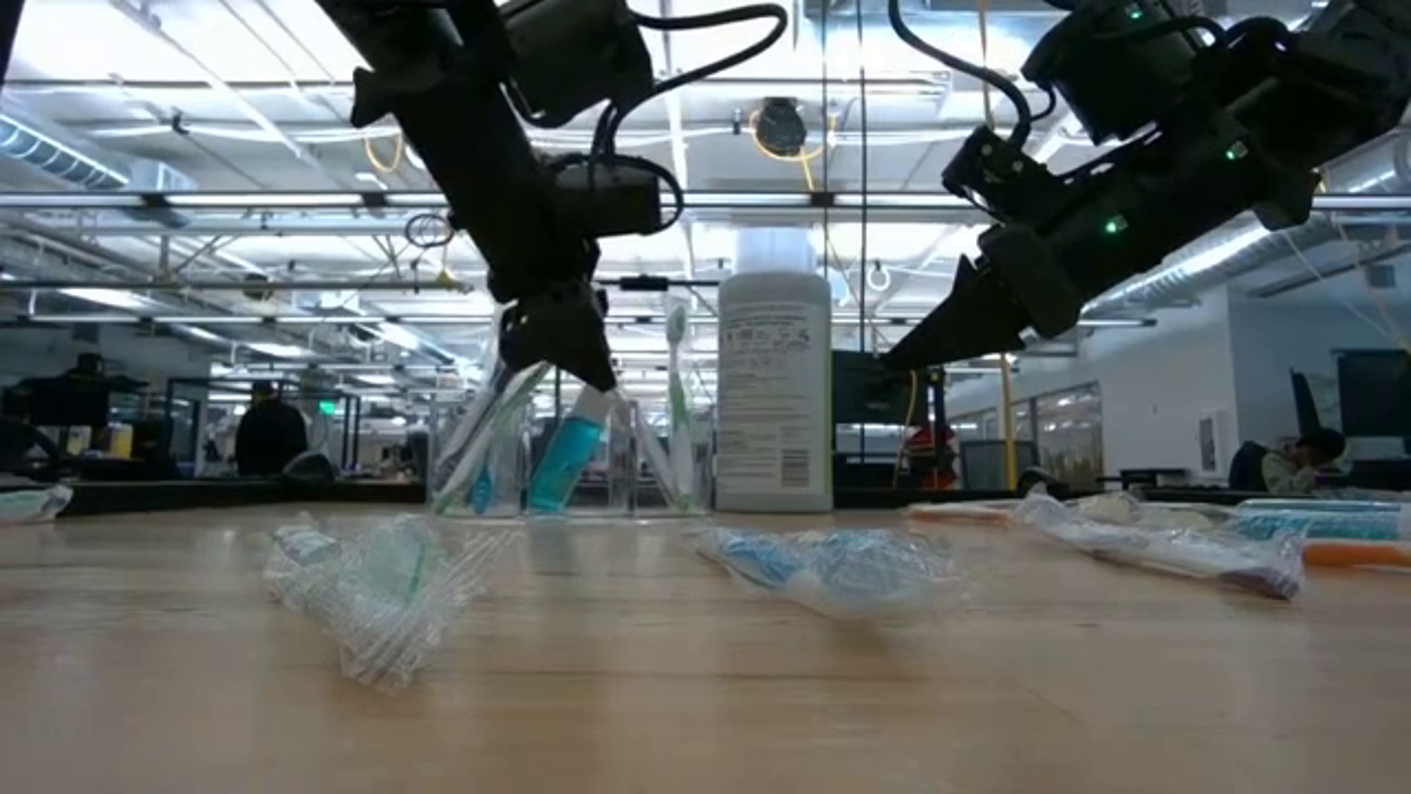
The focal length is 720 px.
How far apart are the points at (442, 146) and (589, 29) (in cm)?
9.5
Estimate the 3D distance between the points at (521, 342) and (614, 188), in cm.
10.4
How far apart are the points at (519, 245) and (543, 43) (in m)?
0.104
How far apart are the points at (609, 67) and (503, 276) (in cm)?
12.8
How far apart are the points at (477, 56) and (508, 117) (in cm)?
3.2
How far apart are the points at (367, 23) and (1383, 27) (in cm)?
50.3
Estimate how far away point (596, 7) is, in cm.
36.1
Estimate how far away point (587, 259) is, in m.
0.472
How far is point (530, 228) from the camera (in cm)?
39.7
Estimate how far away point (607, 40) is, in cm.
36.5
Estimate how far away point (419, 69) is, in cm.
35.2
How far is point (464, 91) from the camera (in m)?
0.355
